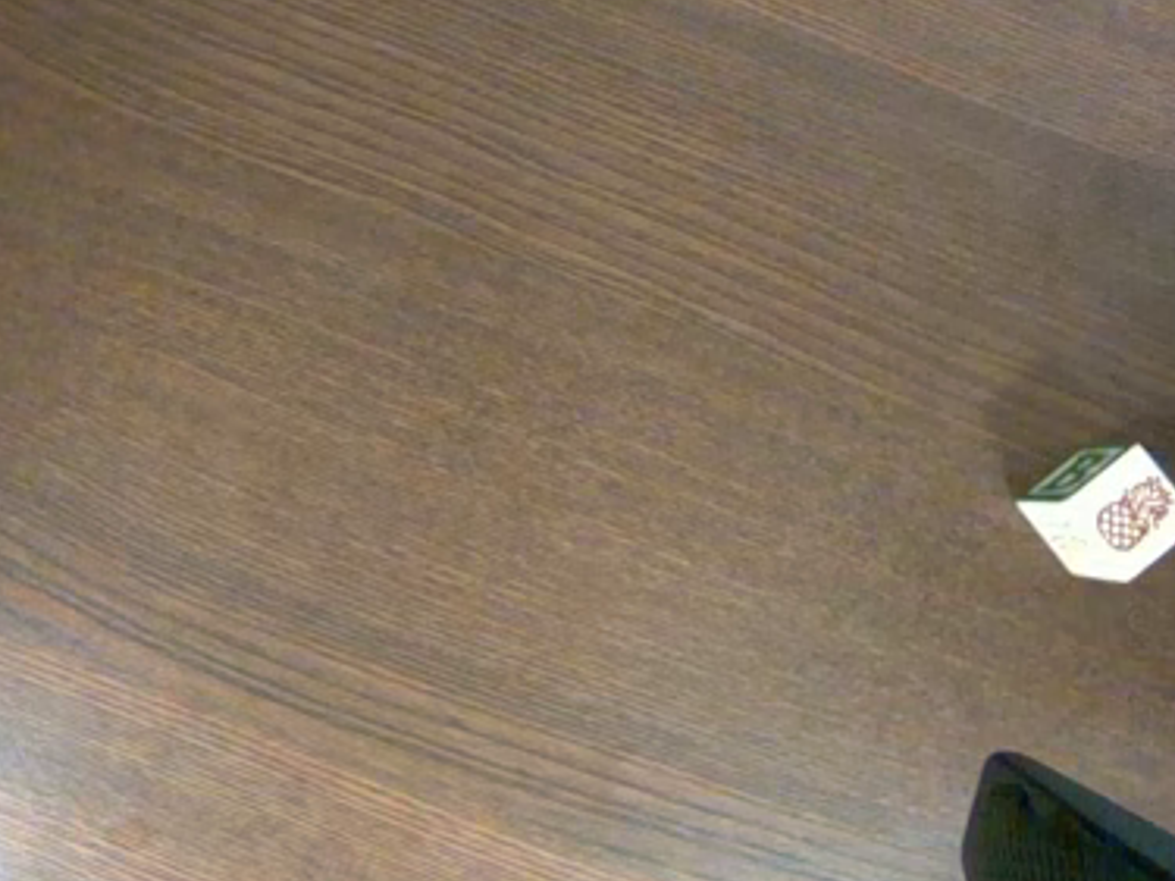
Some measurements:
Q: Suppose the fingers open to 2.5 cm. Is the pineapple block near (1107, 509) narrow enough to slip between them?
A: no
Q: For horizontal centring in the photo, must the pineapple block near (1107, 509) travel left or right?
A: left
